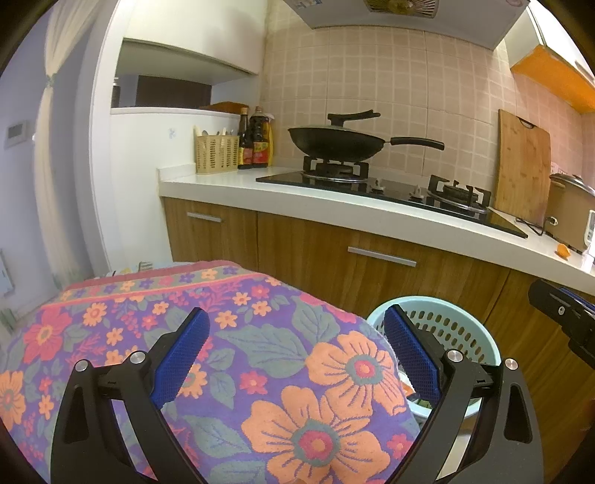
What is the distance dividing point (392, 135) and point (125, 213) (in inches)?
40.19

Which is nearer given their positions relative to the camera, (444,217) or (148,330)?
(148,330)

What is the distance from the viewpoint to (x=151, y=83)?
123.4cm

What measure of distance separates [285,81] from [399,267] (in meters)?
0.997

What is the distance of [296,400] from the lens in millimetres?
175

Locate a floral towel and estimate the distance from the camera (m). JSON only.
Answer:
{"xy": [260, 353], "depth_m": 0.225}

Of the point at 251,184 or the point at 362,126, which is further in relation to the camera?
the point at 362,126

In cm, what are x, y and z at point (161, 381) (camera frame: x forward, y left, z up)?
(5.6, 4.5, -4.5)

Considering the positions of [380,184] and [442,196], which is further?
[442,196]

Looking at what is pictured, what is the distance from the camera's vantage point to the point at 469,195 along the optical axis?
0.485 m

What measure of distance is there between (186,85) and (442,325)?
1.454 meters

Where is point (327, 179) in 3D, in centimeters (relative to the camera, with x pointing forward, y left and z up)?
(63.6, -8.6, 19.2)

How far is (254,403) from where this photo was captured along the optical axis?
0.558 feet

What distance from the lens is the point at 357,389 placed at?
0.183m

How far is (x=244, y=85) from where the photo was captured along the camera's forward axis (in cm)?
96.5

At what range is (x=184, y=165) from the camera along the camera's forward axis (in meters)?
0.707

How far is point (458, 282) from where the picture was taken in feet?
1.254

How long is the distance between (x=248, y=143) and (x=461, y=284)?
0.894 m
